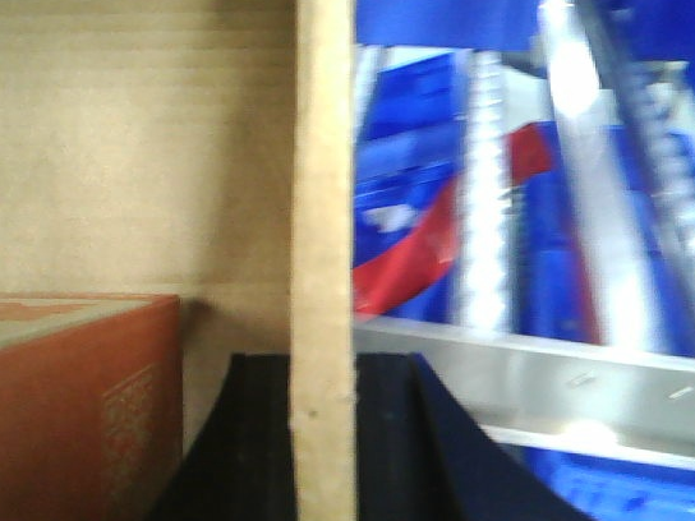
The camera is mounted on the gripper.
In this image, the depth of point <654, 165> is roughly 22.8 in.
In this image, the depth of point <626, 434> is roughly 16.0 in.
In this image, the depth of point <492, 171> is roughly 23.2 in.
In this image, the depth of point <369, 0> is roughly 24.1 in.
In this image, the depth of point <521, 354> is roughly 15.6 in.
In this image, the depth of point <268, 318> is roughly 10.1 in.
